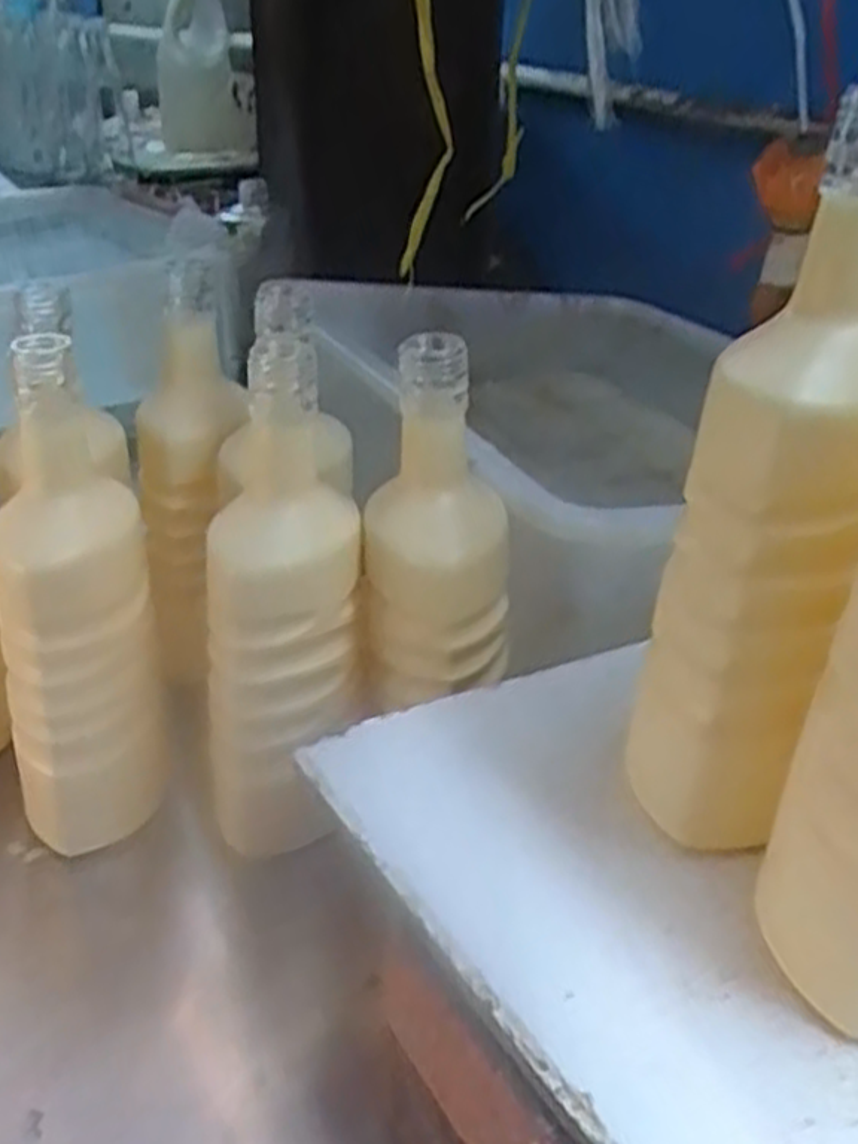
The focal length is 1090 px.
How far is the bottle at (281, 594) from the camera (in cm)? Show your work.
Opposite edges: (281, 333), (281, 854)
Actual size ≈ 26.0 cm
Size in the image = 854 - 333 = 521 px
Distance from the camera = focal length · actual size / size in the image = 1090 · 26.0 / 521 = 54.4 cm
